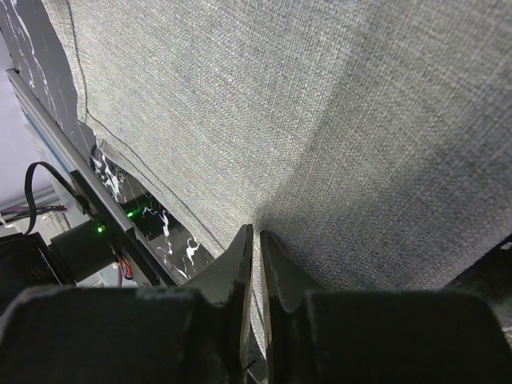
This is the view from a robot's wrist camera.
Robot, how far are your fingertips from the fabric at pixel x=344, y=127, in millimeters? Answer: 75 millimeters from the fingertips.
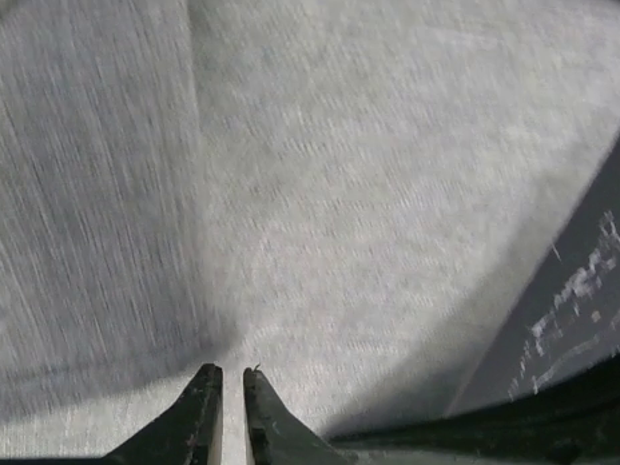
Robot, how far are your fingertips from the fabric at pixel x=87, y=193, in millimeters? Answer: 66 millimeters from the fingertips.
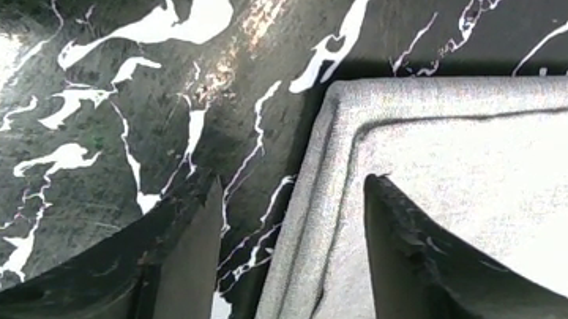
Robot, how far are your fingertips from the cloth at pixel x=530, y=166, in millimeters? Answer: 173 millimeters from the fingertips.
